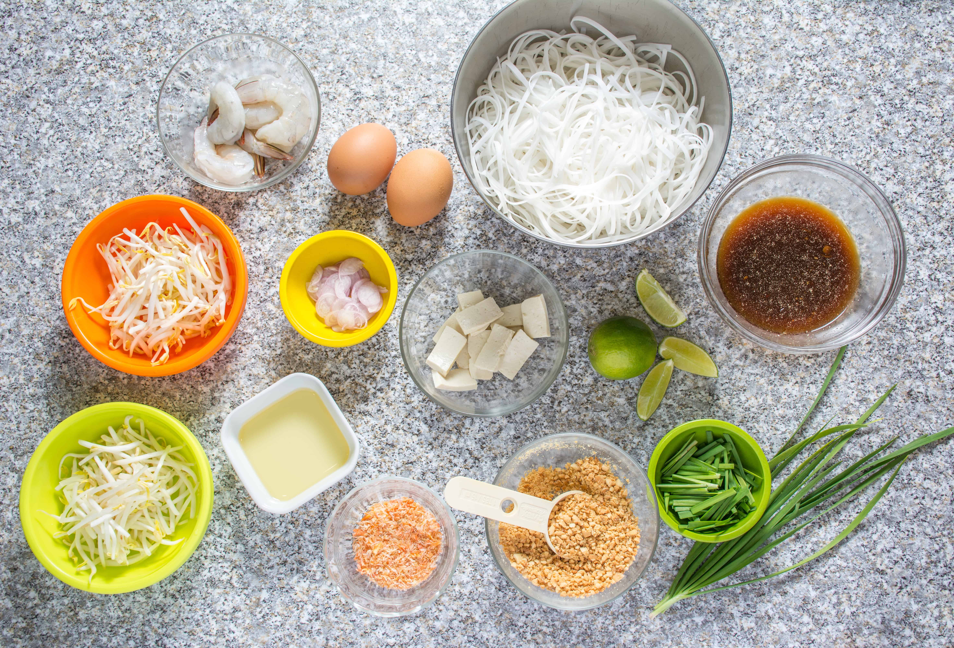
the glass bowl of brown sauce near (801, 253) real width = 15.1 centimeters.
real distance the bowl of bean sprouts near (129, 505) to the clear glass bowl near (851, 212) = 56.6 centimeters.
the green plastic bowl near (50, 501) real width = 14.3 centimeters.
width (the orange plastic bowl near (98, 281)) = 13.2 centimeters.
estimated width of the clear glass bowl near (851, 212) = 15.0 centimeters.
direct distance the green plastic bowl near (50, 501)–the orange plastic bowl near (98, 281) = 16.4 centimeters.
the bowl of bean sprouts near (129, 505) span across = 14.3 centimeters.
